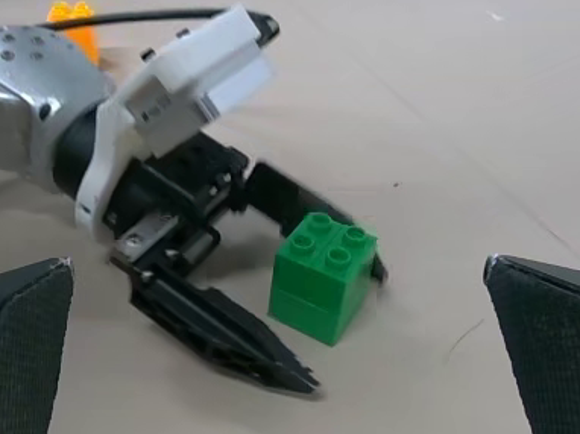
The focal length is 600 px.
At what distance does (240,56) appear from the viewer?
20.7 centimetres

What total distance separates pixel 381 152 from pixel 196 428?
20.7cm

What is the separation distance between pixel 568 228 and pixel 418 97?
0.140 meters

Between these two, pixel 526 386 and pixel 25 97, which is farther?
pixel 25 97

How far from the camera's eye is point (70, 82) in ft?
0.792

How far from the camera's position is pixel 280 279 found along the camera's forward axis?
237 millimetres

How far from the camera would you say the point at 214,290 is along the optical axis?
0.741 feet

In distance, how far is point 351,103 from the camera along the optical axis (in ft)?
1.310

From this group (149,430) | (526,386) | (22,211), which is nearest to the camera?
(526,386)

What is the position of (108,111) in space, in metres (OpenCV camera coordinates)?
(-0.065, -0.038, 0.209)

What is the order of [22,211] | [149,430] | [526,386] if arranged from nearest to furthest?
[526,386] < [149,430] < [22,211]

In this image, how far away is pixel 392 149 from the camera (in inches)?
14.14

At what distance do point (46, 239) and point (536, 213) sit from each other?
24.6 centimetres

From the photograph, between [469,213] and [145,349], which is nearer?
[145,349]

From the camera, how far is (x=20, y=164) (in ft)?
0.810

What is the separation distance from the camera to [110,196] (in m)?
0.230

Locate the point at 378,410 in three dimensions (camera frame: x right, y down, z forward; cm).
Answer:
(3.1, 6.9, 21.8)

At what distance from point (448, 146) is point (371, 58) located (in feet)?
0.410

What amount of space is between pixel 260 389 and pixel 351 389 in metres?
0.033

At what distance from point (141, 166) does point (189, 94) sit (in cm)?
4.1

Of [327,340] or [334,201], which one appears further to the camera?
[334,201]

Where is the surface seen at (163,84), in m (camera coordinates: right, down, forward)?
(-0.042, -0.044, 0.193)

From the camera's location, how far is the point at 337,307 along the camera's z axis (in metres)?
0.231
